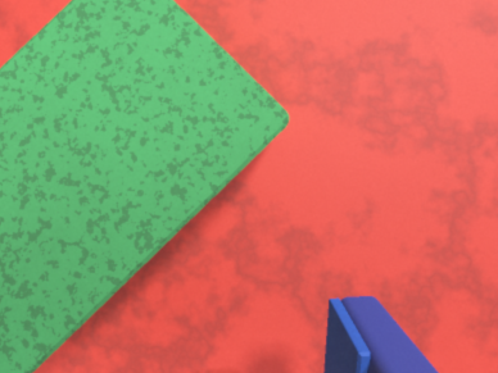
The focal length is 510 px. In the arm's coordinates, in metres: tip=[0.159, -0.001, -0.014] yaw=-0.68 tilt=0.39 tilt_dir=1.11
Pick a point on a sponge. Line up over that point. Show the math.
Sponge: at (71, 168)
Where the gripper would land: (148, 305)
Gap right in the picture ≈ -0.013 m
Gap up in the picture ≈ 0.038 m
Picture right, in the arm's axes = (cos(yaw), sin(yaw)) = (cos(-0.68), sin(-0.68)) = (0.778, -0.629)
Picture up, in the arm's axes = (-sin(yaw), cos(yaw)) = (0.629, 0.778)
Move = gap right * picture right + gap up * picture up = -0.013 * (0.778, -0.629) + 0.038 * (0.629, 0.778) = (0.014, 0.038) m
Goal = tip + move = (0.159, -0.001) + (0.014, 0.038) = (0.173, 0.037) m
Length of the move = sqrt(0.014^2 + 0.038^2) = 0.040 m
Already lined up (within 0.02 m)? 0.040 >= 0.02, so no
